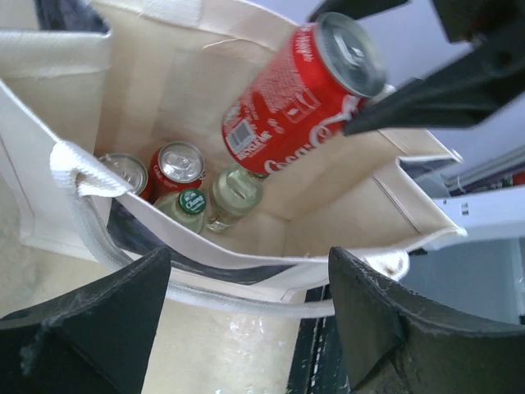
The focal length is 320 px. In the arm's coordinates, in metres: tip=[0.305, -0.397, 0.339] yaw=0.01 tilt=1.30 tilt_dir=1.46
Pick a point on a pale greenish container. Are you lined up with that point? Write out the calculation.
Pale greenish container: at (235, 191)
Spot straight below the gripper: (158, 315)
Error right in the picture ≈ 0.056 m
Error up in the picture ≈ 0.132 m
Picture right, in the arm's axes = (cos(yaw), sin(yaw)) = (cos(0.01), sin(0.01)) = (1.000, 0.010)
Picture up, in the arm's axes = (-sin(yaw), cos(yaw)) = (-0.010, 1.000)
Move = error right × picture right + error up × picture up = 0.056 × (1.000, 0.010) + 0.132 × (-0.010, 1.000) = (0.055, 0.133) m
Goal = tip + move = (0.305, -0.397) + (0.055, 0.133) = (0.360, -0.264) m
Distance to move = √(0.055² + 0.133²) = 0.144 m
Lined up (within 0.02 m)? 0.144 ≥ 0.02, so no
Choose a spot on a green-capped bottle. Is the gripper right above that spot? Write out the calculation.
Green-capped bottle: at (190, 201)
Spot straight below the gripper: (158, 315)
Error right in the picture ≈ -0.004 m
Error up in the picture ≈ 0.088 m
Picture right, in the arm's axes = (cos(yaw), sin(yaw)) = (cos(0.01), sin(0.01)) = (1.000, 0.010)
Picture up, in the arm's axes = (-sin(yaw), cos(yaw)) = (-0.010, 1.000)
Move = error right × picture right + error up × picture up = -0.004 × (1.000, 0.010) + 0.088 × (-0.010, 1.000) = (-0.005, 0.088) m
Goal = tip + move = (0.305, -0.397) + (-0.005, 0.088) = (0.300, -0.309) m
Distance to move = √((-0.005)² + 0.088²) = 0.088 m
Lined up (within 0.02 m)? 0.088 ≥ 0.02, so no
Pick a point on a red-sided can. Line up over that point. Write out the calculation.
Red-sided can: at (181, 162)
Spot straight below the gripper: (158, 315)
Error right in the picture ≈ -0.010 m (measured parallel to the ground, though from here the point appears right of the landing spot)
Error up in the picture ≈ 0.159 m
Picture right, in the arm's axes = (cos(yaw), sin(yaw)) = (cos(0.01), sin(0.01)) = (1.000, 0.010)
Picture up, in the arm's axes = (-sin(yaw), cos(yaw)) = (-0.010, 1.000)
Move = error right × picture right + error up × picture up = -0.010 × (1.000, 0.010) + 0.159 × (-0.010, 1.000) = (-0.012, 0.159) m
Goal = tip + move = (0.305, -0.397) + (-0.012, 0.159) = (0.293, -0.238) m
Distance to move = √((-0.012)² + 0.159²) = 0.159 m
Lined up already (within 0.02 m)? 0.159 ≥ 0.02, so no
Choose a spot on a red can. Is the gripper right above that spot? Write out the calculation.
Red can: at (299, 98)
Spot straight below the gripper: (158, 315)
Error right in the picture ≈ 0.021 m
Error up in the picture ≈ 0.085 m
Picture right, in the arm's axes = (cos(yaw), sin(yaw)) = (cos(0.01), sin(0.01)) = (1.000, 0.010)
Picture up, in the arm's axes = (-sin(yaw), cos(yaw)) = (-0.010, 1.000)
Move = error right × picture right + error up × picture up = 0.021 × (1.000, 0.010) + 0.085 × (-0.010, 1.000) = (0.020, 0.085) m
Goal = tip + move = (0.305, -0.397) + (0.020, 0.085) = (0.325, -0.312) m
Distance to move = √(0.020² + 0.085²) = 0.087 m
Lined up (within 0.02 m)? 0.087 ≥ 0.02, so no
